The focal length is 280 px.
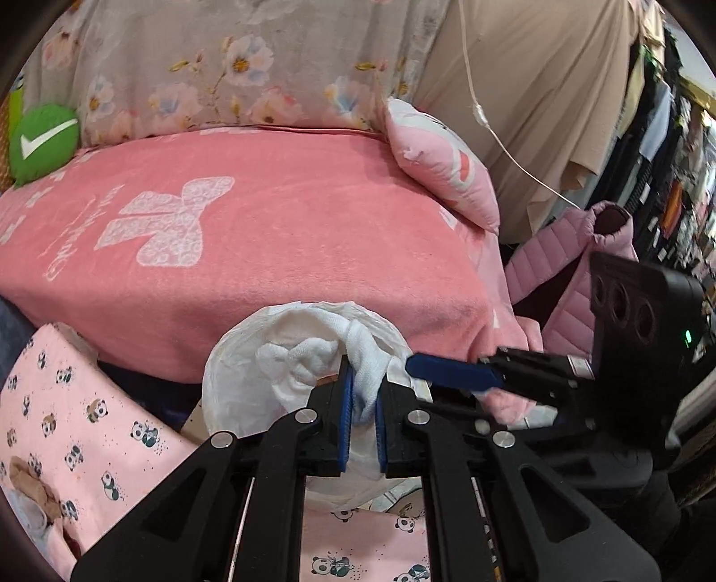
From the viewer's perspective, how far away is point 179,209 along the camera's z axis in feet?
1.231

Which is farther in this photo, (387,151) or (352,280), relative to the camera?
(387,151)

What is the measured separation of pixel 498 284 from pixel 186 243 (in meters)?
0.802

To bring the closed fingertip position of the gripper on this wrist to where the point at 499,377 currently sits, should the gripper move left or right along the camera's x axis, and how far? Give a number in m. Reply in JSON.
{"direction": "right", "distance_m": 0.081}

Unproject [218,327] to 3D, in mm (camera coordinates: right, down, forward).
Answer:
(-196, 45, 332)

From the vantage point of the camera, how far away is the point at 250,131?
0.680 m

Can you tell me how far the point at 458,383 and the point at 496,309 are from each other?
2.053 ft

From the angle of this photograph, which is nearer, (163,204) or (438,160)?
(163,204)

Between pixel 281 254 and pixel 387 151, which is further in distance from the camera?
pixel 387 151

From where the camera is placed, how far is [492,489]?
0.054 meters

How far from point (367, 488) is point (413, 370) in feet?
0.468

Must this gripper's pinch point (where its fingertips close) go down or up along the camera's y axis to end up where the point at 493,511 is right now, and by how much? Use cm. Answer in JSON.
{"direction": "down", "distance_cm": 2.2}

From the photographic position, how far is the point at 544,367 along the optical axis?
0.477 ft

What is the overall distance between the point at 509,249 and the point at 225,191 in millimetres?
1024

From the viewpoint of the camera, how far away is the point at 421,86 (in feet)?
2.173

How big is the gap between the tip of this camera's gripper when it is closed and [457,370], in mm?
59

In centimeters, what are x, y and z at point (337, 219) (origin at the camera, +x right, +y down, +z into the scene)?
(-4.6, -12.5, 45.2)

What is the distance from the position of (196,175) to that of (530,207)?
3.345ft

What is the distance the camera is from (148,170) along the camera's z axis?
0.447 m

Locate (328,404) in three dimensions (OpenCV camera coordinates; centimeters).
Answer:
(-1.2, 3.7, 8.6)

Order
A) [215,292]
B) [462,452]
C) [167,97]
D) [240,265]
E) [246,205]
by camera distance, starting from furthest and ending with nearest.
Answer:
1. [167,97]
2. [246,205]
3. [240,265]
4. [215,292]
5. [462,452]

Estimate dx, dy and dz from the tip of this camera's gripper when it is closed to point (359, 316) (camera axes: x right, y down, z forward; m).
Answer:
(-0.006, -0.006, 0.214)

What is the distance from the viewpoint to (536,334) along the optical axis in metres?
0.660

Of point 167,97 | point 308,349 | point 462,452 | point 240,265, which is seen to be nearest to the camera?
point 462,452

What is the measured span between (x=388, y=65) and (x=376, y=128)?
9.31 inches

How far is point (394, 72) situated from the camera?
624 mm

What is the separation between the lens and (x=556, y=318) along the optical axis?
64.0 centimetres
